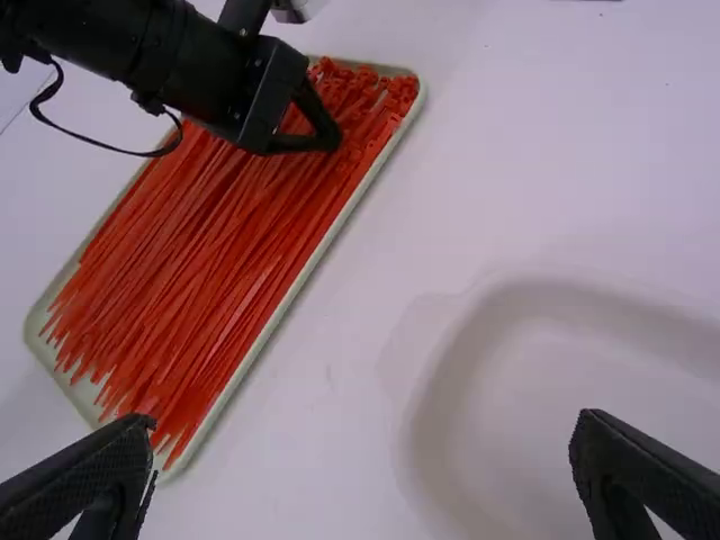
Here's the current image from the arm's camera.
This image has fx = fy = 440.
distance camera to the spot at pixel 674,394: 0.21 m
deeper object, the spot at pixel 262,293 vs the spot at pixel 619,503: the spot at pixel 262,293
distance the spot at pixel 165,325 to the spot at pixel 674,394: 0.34 m
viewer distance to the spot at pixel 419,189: 0.32 m
